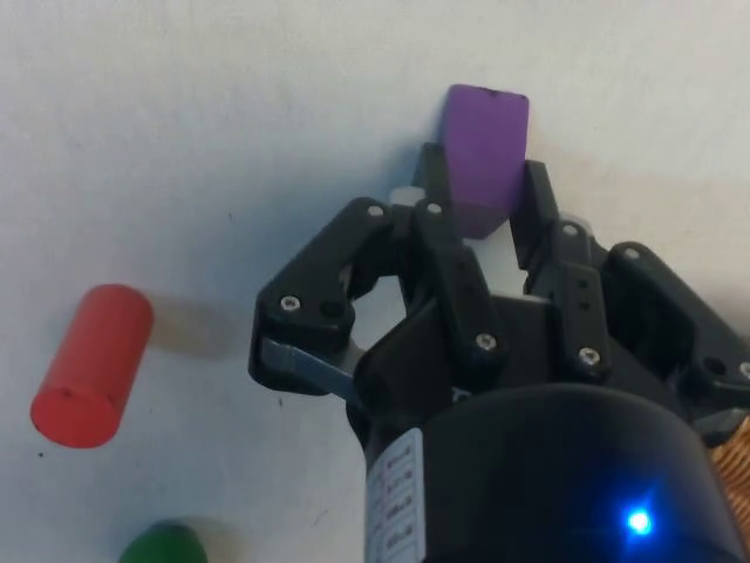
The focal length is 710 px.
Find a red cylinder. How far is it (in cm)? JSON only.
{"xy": [79, 404], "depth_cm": 23.5}
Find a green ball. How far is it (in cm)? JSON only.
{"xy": [165, 542], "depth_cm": 34.6}
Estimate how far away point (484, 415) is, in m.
0.117
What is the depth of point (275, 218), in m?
0.270
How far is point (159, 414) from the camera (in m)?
0.321
